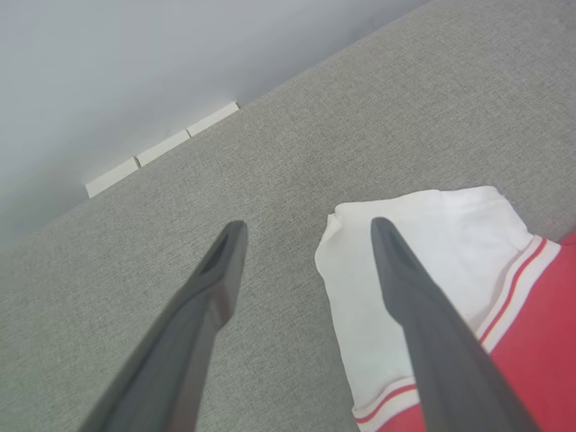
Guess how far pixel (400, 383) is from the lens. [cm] The camera is 19.8 cm from pixel (400, 383).
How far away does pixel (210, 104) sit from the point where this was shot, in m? Pixel (210, 104) sits about 0.478 m away.
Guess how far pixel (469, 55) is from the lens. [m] I'd estimate 0.249 m.
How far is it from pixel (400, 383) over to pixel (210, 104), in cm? My estimate is 43.7 cm.
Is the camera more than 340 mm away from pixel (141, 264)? no
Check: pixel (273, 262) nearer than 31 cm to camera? yes
